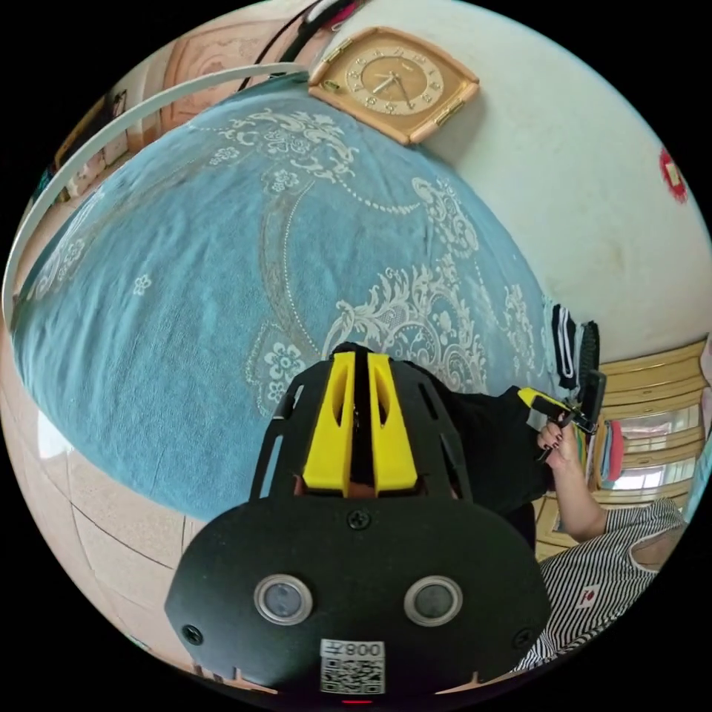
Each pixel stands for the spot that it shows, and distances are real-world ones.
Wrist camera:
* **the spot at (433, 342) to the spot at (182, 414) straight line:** 45.7 centimetres
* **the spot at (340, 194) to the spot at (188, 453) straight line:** 53.5 centimetres
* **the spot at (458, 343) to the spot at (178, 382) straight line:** 54.9 centimetres
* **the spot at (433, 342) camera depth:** 43.0 centimetres
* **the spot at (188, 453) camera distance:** 19.4 centimetres
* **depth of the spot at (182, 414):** 19.8 centimetres
